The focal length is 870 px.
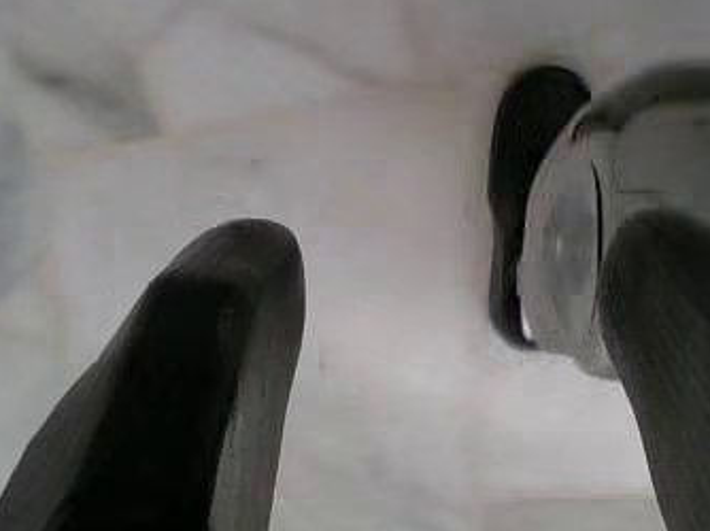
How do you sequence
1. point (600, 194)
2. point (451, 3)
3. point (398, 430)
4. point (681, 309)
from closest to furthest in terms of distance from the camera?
point (681, 309)
point (600, 194)
point (451, 3)
point (398, 430)

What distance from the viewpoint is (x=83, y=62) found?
25.43 inches

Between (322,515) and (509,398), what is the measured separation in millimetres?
180

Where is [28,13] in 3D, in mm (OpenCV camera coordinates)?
(-243, -189, 642)

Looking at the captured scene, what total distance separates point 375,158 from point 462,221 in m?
0.080

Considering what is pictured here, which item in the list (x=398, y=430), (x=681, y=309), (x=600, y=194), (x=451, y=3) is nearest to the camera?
(x=681, y=309)

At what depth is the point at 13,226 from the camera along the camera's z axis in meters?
0.688

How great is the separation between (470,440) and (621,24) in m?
0.336

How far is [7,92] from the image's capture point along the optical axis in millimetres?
659

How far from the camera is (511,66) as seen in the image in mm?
609

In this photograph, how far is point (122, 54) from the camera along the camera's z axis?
0.641 metres

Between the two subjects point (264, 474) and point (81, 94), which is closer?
point (264, 474)

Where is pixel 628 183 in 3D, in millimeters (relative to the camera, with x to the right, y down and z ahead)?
(78, -24, 244)

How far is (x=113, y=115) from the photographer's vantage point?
0.654 m

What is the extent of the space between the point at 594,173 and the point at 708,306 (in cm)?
23.3

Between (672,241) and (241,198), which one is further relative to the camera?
(241,198)

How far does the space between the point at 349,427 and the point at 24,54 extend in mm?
380

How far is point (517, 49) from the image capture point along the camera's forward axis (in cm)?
60.6

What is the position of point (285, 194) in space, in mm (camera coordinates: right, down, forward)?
(-52, -55, 654)

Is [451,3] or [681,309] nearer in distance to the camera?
[681,309]

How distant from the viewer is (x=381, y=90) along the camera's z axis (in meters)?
0.626

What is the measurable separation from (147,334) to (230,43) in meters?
0.588

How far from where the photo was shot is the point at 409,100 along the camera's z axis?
625 millimetres
